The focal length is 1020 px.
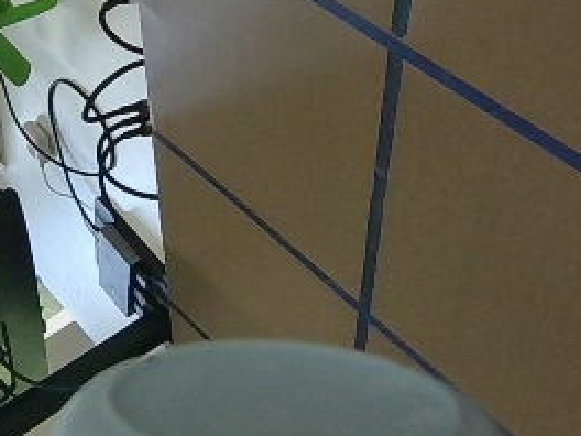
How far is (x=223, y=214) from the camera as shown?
0.823 metres

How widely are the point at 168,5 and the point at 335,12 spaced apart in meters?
0.179

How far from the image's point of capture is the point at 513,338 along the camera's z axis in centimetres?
61.4

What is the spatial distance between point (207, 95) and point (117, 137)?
0.225 metres

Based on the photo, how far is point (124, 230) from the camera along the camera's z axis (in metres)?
1.197

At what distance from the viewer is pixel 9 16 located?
986 millimetres

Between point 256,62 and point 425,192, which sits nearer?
point 425,192

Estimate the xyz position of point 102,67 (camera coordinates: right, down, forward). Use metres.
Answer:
(-0.191, -0.153, 1.019)

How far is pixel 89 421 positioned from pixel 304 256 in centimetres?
63.5

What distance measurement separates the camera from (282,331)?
859 millimetres

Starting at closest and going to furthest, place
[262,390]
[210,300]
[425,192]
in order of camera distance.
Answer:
[262,390] < [425,192] < [210,300]

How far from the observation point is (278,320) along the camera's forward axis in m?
0.849

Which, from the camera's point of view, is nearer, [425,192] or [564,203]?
[564,203]

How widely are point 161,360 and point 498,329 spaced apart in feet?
1.663

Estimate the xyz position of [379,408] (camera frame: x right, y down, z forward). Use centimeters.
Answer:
(1.0, 2.2, 12.6)

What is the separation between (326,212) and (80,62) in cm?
46.2

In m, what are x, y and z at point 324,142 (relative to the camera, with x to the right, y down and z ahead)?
(0.021, -0.048, 0.650)

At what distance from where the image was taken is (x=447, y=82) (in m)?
0.532

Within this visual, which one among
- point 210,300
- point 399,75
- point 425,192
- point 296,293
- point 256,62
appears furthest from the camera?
point 210,300

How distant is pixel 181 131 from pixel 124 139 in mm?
156

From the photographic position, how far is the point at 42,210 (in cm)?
142.8

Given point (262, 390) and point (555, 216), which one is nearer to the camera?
point (262, 390)

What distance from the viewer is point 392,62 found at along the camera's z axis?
21.82 inches
